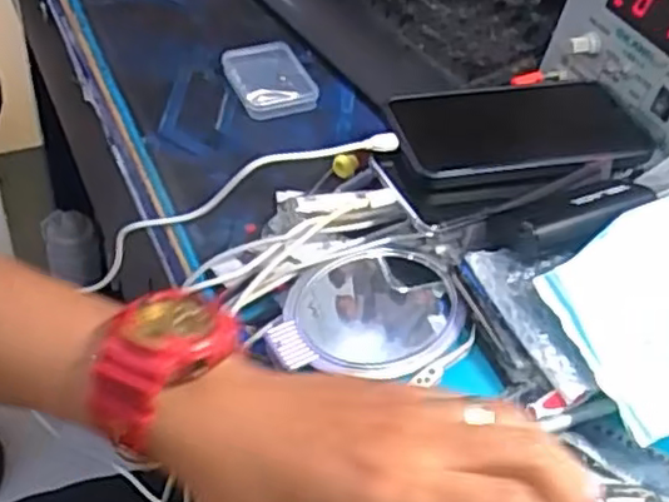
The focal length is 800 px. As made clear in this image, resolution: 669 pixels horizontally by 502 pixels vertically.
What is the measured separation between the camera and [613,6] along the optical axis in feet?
1.742

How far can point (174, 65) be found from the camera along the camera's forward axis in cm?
60.8

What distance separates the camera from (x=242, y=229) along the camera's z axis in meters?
0.500

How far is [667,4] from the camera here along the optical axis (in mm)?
493

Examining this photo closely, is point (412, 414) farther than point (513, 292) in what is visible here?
No

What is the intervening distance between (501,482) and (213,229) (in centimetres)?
26.2

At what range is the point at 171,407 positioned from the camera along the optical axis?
0.316 meters

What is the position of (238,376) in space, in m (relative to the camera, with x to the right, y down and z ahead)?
(-0.040, 0.052, 0.333)

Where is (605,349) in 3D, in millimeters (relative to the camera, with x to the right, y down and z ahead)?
(135, 49, 407)

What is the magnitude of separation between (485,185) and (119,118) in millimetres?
271

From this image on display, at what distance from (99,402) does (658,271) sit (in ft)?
0.950

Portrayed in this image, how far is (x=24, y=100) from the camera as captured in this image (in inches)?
47.94

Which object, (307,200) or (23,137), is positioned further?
(23,137)

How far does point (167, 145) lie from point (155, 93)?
0.055 m

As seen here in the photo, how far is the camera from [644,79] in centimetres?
52.2

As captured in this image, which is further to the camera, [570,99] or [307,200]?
[570,99]

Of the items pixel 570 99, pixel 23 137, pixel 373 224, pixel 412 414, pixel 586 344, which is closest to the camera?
pixel 412 414

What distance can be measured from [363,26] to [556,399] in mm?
369

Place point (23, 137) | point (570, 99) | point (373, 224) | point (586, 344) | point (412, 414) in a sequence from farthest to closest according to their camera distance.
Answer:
1. point (23, 137)
2. point (570, 99)
3. point (373, 224)
4. point (586, 344)
5. point (412, 414)

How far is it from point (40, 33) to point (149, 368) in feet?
2.602

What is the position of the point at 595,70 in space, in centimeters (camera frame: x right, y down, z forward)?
(18.0, -12.5, 55.6)

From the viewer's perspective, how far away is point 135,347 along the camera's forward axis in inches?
12.29

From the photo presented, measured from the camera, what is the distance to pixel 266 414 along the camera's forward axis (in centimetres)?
31.0
